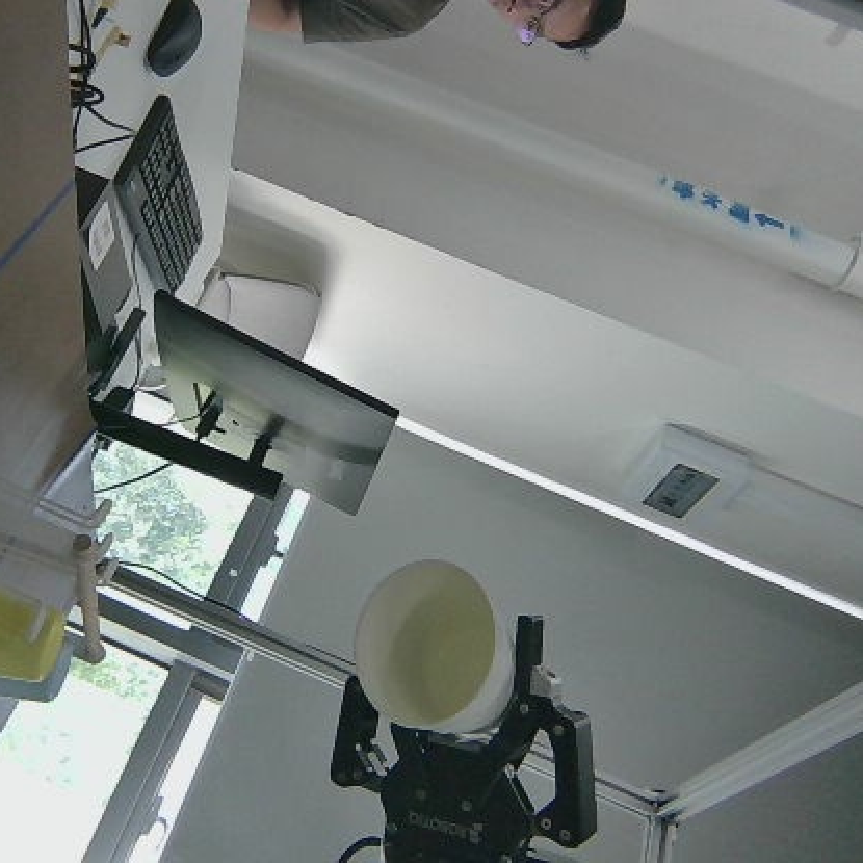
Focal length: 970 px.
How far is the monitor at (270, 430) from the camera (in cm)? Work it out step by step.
Actual span: about 31.0 cm
Endpoints: (167, 379), (370, 479)
Span in the image = sqrt((370 - 167)^2 + (479 - 379)^2) = 226 px
Distance from the camera = focal length * actual span / span in the image = 970 * 31.0 / 226 = 133.1 cm
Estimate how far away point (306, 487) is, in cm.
148.3
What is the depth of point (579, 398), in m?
2.68
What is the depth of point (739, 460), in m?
2.59
